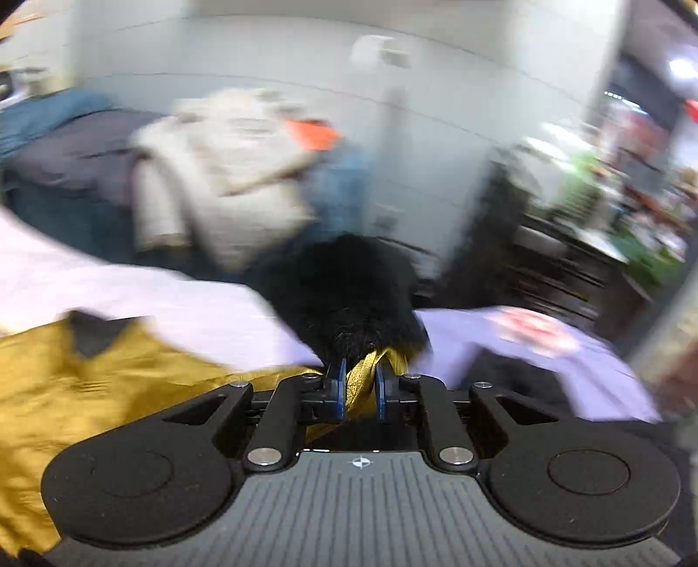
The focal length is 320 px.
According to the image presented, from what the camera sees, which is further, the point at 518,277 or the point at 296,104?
the point at 296,104

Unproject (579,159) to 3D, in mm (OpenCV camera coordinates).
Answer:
(599, -334, 694)

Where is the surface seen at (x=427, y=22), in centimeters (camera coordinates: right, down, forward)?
(23.6, -89.6, 83.9)

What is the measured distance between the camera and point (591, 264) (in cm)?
68.5

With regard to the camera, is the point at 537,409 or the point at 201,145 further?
the point at 201,145

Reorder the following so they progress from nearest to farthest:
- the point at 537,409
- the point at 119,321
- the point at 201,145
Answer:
the point at 537,409, the point at 119,321, the point at 201,145

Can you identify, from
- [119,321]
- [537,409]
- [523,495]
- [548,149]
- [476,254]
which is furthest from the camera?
[476,254]

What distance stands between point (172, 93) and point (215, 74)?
30.1cm

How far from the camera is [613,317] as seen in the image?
5.535 feet

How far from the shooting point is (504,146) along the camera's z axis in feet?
3.36

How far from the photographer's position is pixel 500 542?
3.3 centimetres

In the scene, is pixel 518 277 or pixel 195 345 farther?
pixel 518 277

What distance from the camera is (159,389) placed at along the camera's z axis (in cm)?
30.9

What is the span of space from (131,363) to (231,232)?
1.172ft

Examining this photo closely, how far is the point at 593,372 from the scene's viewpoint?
1.470ft

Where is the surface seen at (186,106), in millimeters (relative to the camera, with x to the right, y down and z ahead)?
(-653, -665, 975)

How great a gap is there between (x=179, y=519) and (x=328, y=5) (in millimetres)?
1346

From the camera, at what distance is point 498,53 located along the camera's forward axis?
83.9cm

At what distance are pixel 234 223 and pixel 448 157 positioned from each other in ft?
2.73

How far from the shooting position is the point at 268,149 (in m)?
0.68

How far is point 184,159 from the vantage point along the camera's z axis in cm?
62.4

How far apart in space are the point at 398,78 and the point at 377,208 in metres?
0.53

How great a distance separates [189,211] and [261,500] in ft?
2.21
